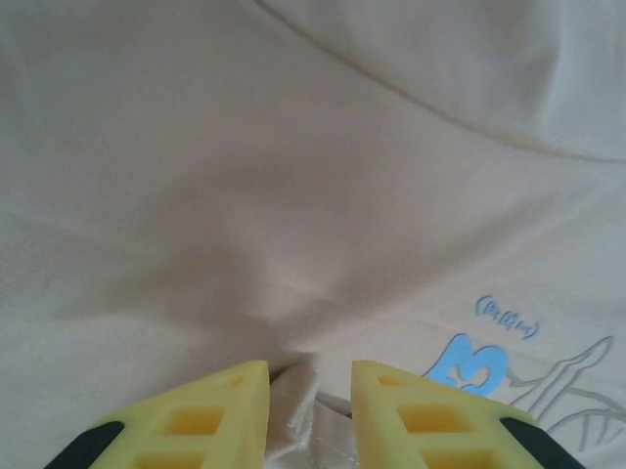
point (515,236) depth estimate: 11.6 centimetres.
camera-to-point (581,170) distance: 11.4 centimetres.
camera range to point (107,43): 7.8 centimetres.
point (107,43)–point (581,170) distance: 13.1 centimetres.
